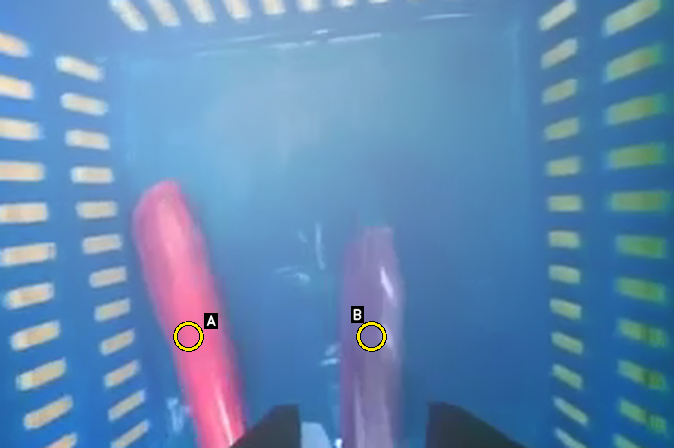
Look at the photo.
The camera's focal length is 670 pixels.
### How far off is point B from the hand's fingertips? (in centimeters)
4 centimetres

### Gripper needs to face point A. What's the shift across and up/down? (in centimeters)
left by 4 centimetres / up by 0 centimetres

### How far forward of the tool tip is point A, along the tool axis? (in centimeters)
4 centimetres

